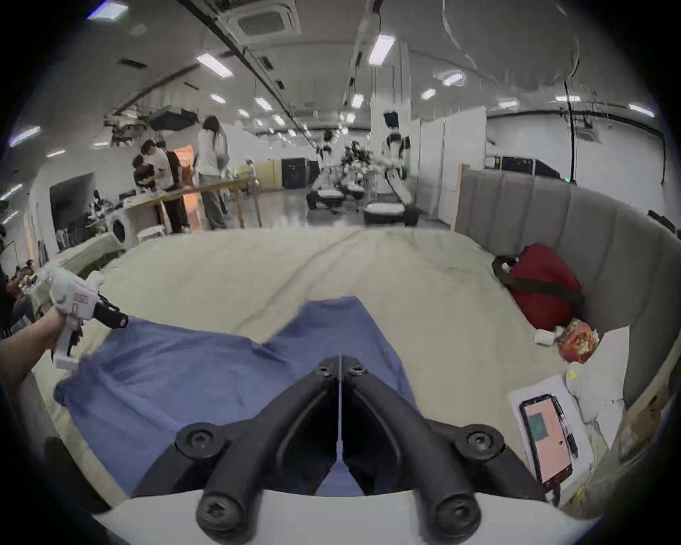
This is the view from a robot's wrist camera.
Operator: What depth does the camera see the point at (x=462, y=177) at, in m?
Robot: ~0.838 m
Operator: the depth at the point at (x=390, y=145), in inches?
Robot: ~76.1 in
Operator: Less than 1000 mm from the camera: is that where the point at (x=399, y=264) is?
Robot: yes
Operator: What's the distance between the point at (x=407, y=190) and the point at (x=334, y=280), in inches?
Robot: ~87.4 in
